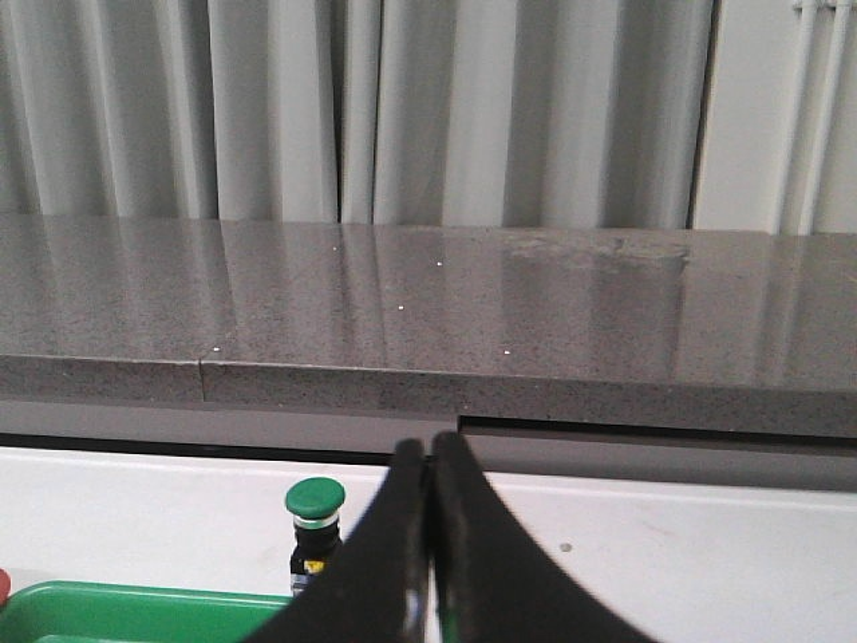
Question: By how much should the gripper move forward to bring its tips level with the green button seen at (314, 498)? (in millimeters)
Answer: About 251 millimeters along the axis.

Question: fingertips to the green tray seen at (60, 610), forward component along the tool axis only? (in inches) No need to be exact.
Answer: 9 inches ahead.

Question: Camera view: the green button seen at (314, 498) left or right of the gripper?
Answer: That's left.

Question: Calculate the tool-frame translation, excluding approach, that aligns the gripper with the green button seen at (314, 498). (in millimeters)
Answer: It's 75 millimeters to the left and 190 millimeters down.

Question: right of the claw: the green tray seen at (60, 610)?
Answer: no

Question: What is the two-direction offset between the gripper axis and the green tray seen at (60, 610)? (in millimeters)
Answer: Aligning the claw with the green tray seen at (60, 610) in the gripper's frame takes 230 millimeters to the left and 250 millimeters down.

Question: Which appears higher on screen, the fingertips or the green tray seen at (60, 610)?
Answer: The fingertips are higher in the photo.

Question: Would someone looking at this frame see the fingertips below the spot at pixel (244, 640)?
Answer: No.

